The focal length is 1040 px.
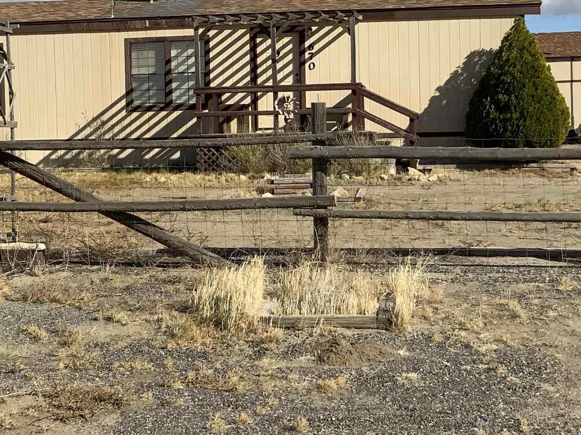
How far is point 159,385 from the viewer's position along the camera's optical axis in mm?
6155

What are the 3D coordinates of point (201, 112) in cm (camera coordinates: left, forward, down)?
(197, 2265, -232)

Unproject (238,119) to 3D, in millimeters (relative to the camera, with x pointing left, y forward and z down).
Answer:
(1186, 23182, -2206)

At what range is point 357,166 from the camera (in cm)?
2049

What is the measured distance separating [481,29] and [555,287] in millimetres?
15213

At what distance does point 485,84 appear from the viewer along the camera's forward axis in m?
22.4

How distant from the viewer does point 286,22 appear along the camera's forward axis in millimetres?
22499

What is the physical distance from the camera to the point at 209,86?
78.0ft

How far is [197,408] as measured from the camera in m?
5.72

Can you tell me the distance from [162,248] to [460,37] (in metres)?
14.0

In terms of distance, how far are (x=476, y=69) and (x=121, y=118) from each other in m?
8.18

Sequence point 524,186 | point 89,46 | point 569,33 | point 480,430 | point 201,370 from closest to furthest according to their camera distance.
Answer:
1. point 480,430
2. point 201,370
3. point 524,186
4. point 89,46
5. point 569,33

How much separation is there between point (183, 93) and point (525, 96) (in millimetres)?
7657

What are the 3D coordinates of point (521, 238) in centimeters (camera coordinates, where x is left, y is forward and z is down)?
(-262, 1199, 23)

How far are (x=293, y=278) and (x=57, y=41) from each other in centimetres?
1767

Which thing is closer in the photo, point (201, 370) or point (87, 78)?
point (201, 370)

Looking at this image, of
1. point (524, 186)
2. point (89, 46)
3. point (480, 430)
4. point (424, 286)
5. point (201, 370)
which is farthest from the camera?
point (89, 46)

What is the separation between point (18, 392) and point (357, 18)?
17.8 metres

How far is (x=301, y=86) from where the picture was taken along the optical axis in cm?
2198

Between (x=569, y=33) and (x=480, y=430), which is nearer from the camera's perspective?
(x=480, y=430)

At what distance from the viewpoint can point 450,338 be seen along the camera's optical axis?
7.11 m

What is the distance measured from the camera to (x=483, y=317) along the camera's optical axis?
25.3ft

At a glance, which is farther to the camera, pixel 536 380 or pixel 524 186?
pixel 524 186
